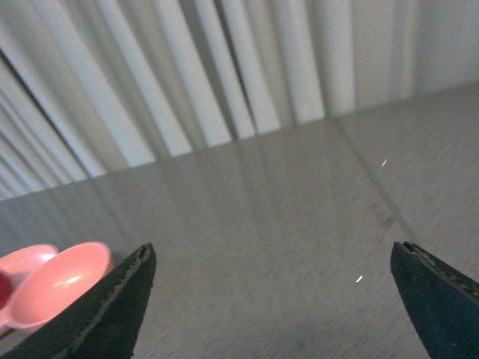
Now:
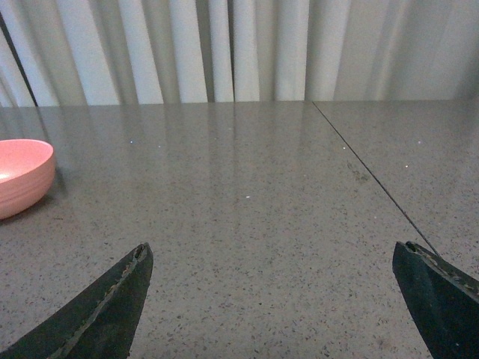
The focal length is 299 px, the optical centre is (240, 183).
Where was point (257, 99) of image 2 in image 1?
[278, 127]
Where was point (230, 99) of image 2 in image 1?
[253, 133]
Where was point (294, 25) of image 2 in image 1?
[298, 50]
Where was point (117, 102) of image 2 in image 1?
[152, 159]
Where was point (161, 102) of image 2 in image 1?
[190, 150]
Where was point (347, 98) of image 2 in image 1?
[370, 101]
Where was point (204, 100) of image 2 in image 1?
[229, 139]
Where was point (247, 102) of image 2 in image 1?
[269, 133]
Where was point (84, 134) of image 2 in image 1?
[131, 205]
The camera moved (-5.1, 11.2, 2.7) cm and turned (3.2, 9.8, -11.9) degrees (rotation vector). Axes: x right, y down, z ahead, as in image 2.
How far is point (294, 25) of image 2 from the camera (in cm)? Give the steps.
Match in image 1: (298, 50)
Lens distortion: small
With the camera's turn undone = (298, 50) rotated by (-3.2, -9.8, 11.9) degrees = (269, 81)
Parallax in y = 81 - 25 = 56 px
Pixels from centre = 81 - 183 = -102 px
Depth = (focal length · move down - pixels from centre · move ahead) / parallax = (299 · 11.2 - (-102) · 2.7) / 56 = (3348.8 - (-275.4)) / 56 = 3624.2 / 56 = 64.7 cm
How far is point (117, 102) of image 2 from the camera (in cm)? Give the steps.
Match in image 1: (152, 159)
Lens distortion: small
With the camera's turn undone = (152, 159) rotated by (-3.2, -9.8, 11.9) degrees = (100, 150)
Parallax in y = 150 - 102 = 48 px
Pixels from centre = 150 - 183 = -33 px
Depth = (focal length · move down - pixels from centre · move ahead) / parallax = (299 · 11.2 - (-33) · 2.7) / 48 = (3348.8 - (-89.1)) / 48 = 3437.9 / 48 = 71.6 cm
